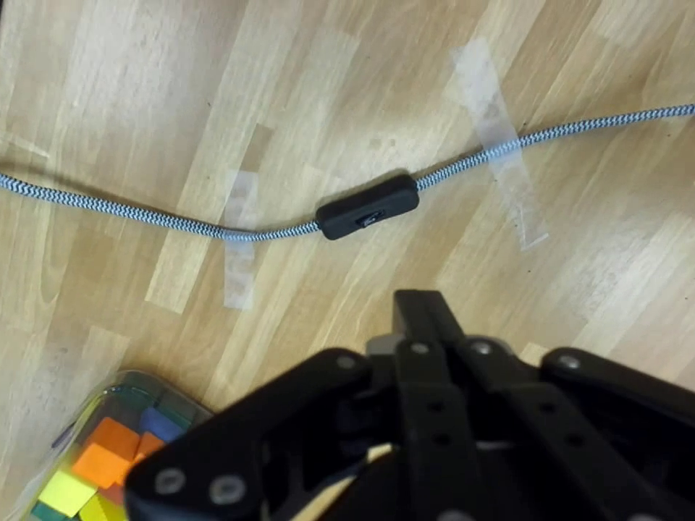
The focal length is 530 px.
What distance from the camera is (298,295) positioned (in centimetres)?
33.5

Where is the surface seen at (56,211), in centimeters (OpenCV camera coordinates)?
(-17.3, -2.9, 30.9)

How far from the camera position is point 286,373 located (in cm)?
11.6

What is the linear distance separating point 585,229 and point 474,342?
0.225 m

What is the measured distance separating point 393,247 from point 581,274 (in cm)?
11.9

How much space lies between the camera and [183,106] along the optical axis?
0.287 m

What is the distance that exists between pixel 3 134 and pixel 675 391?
0.332 m

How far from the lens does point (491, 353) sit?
0.417 feet

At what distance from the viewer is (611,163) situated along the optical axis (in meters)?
0.308

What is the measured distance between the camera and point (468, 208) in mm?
316

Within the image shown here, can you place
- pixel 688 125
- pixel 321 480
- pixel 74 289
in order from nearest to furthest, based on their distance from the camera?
pixel 321 480 → pixel 688 125 → pixel 74 289

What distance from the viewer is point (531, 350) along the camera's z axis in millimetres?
358

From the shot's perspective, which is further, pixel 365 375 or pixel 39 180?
pixel 39 180

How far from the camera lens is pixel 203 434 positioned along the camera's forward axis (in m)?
0.095

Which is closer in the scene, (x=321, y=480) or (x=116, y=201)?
(x=321, y=480)

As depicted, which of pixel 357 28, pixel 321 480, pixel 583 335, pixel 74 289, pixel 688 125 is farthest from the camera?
pixel 583 335

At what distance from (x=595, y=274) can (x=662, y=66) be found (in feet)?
0.400

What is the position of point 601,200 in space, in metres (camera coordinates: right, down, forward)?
(0.148, -0.035, 0.317)

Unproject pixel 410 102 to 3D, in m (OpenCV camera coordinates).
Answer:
(0.034, -0.086, 0.289)

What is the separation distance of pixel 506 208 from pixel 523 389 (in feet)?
0.748

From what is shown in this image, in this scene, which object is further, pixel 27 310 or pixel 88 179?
pixel 27 310

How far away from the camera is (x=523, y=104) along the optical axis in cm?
29.2

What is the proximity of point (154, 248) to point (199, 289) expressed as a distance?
0.037m
